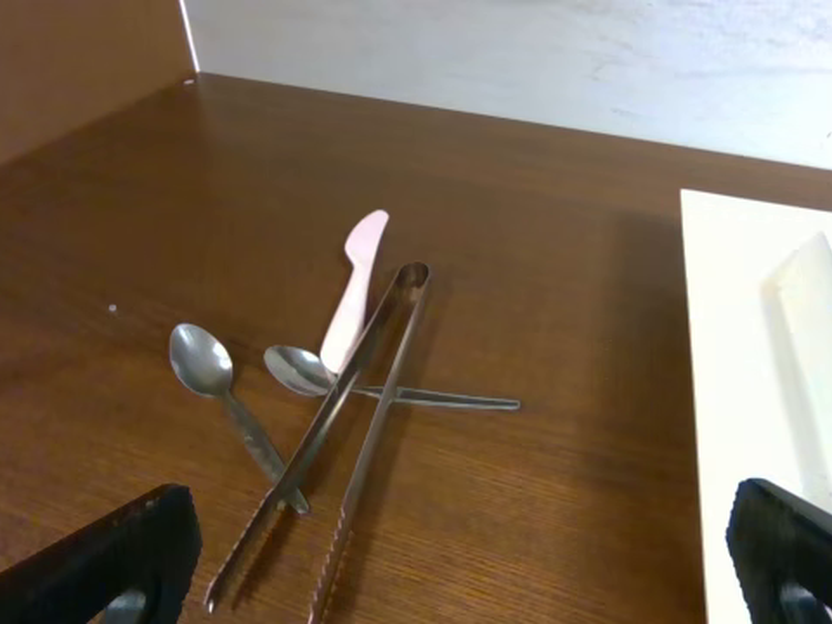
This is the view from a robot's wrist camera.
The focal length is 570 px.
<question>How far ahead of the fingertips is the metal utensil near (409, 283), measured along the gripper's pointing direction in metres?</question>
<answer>Around 0.280 m.</answer>
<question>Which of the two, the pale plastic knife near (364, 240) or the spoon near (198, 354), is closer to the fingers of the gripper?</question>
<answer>The spoon.</answer>
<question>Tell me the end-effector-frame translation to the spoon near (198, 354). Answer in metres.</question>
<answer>0.144 m left; 0.080 m down; 0.189 m forward.</answer>
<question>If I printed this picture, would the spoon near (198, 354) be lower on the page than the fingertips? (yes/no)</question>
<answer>No.</answer>
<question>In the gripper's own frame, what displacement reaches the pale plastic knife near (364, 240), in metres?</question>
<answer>0.077 m left; 0.063 m down; 0.327 m forward.</answer>
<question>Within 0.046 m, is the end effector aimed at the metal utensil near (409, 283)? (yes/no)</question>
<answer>No.</answer>
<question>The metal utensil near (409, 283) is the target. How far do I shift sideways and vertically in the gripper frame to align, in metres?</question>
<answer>0.040 m left; 0.077 m down.</answer>
